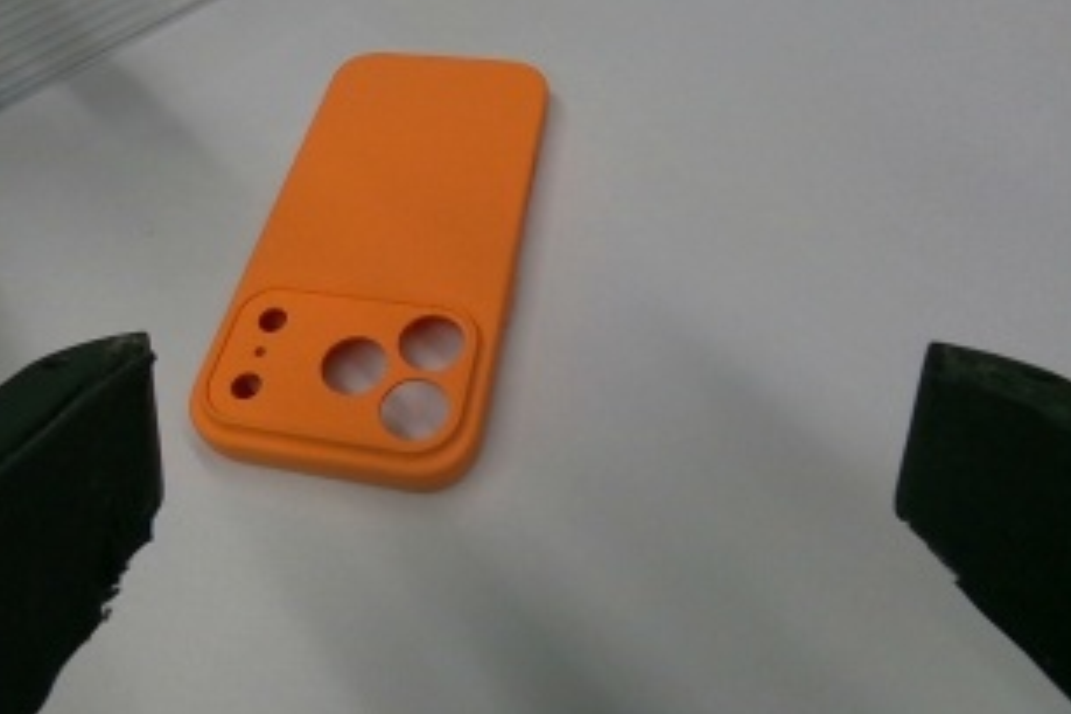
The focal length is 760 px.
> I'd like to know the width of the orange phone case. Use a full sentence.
The orange phone case is roughly 74 millimetres across.
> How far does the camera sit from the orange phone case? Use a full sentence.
Looking through the camera, the orange phone case is about 195 millimetres away.
